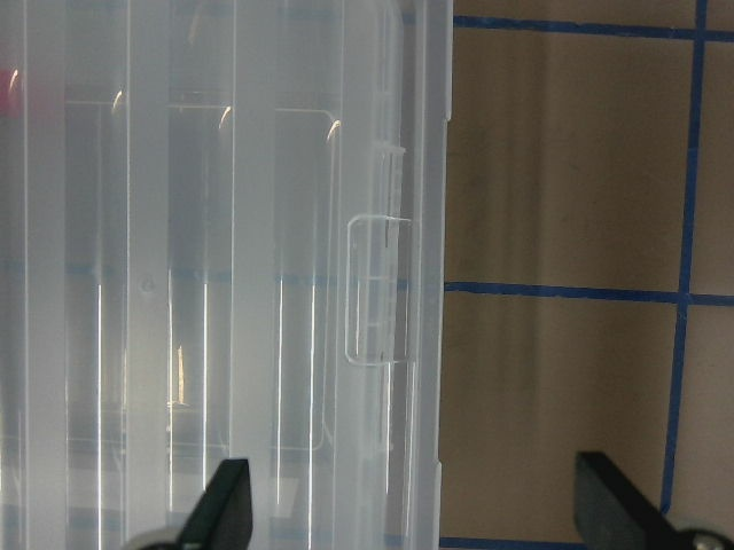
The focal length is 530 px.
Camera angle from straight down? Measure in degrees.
2 deg

